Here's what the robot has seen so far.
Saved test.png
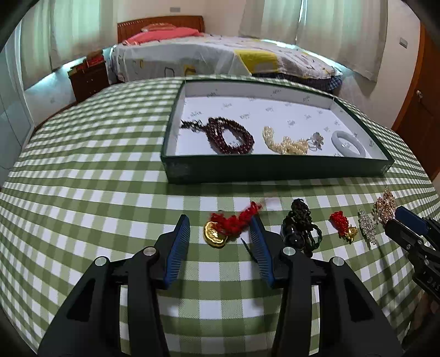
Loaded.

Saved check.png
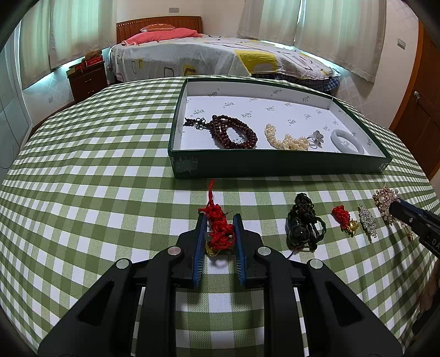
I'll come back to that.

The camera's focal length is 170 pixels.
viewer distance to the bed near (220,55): 44.6 centimeters
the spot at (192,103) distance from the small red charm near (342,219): 26.4 centimeters
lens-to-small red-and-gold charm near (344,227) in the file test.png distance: 11.9 centimeters
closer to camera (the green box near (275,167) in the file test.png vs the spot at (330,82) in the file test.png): the green box near (275,167) in the file test.png
